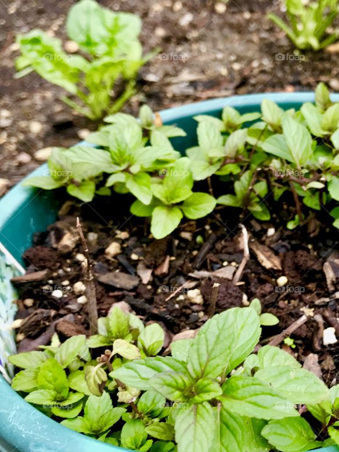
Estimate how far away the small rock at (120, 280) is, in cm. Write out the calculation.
Edges: (97, 276), (138, 284)
Physical size ≈ 2.6 cm
Apparent size = √((138 - 97)² + (284 - 276)²) = 42 px
Focal length ≈ 960 px
Depth = focal length × physical size / apparent size = 960 × 2.6 / 42 = 59.4 cm
